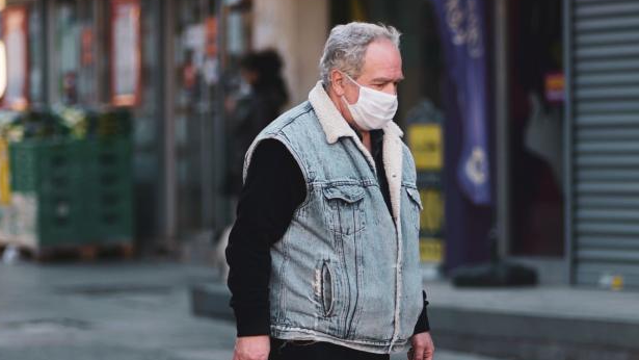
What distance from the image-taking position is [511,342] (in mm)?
13761

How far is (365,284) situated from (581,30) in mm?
9465

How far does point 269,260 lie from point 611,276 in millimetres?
9276

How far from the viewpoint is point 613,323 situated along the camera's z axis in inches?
509

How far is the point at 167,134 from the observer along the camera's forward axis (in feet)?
74.1

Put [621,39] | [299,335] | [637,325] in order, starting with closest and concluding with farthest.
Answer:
[299,335]
[637,325]
[621,39]

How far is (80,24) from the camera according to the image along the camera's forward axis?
2441 cm

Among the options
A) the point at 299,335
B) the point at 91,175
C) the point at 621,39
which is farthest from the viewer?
the point at 91,175

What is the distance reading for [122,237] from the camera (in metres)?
22.4

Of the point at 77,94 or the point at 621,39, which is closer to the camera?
the point at 621,39

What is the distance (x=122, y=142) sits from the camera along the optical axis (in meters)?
22.1

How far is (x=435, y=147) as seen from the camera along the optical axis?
56.8ft

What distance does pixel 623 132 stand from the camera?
49.7 feet

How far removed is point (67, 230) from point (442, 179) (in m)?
6.00

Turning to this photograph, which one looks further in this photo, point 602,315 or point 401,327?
point 602,315

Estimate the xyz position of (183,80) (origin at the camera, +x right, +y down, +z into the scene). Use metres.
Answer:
(-1.36, -0.99, 22.35)

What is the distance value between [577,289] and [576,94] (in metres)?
1.38

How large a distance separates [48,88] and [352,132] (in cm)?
1906

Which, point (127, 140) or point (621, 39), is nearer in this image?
point (621, 39)

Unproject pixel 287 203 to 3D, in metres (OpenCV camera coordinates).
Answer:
(-0.09, 0.07, 6.27)

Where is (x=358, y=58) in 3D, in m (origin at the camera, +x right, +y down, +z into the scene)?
(0.11, -0.34, 6.30)

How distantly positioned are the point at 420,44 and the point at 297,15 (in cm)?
183

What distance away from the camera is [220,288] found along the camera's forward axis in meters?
16.5
